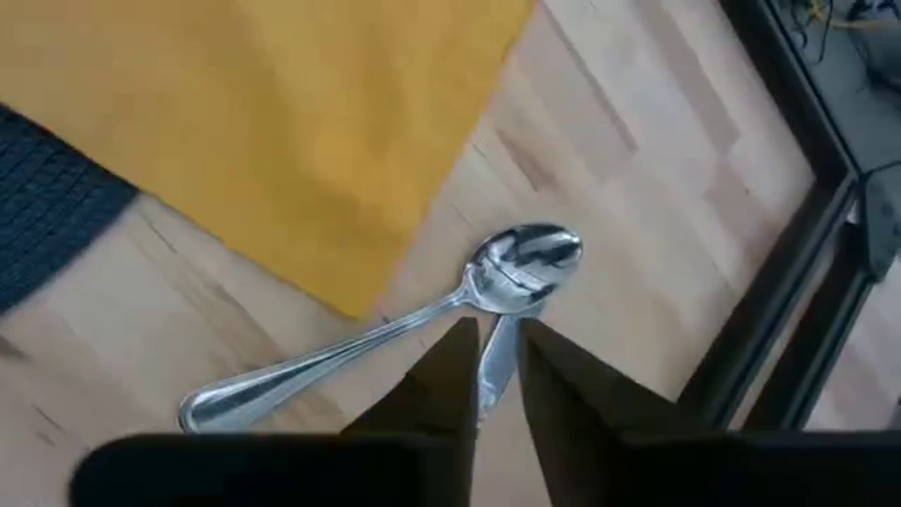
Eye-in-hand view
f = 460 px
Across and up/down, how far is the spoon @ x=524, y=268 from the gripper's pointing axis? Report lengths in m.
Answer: 0.023 m to the right / 0.025 m down.
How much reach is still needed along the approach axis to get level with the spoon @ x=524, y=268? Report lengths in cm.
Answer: Approx. 10.0 cm.
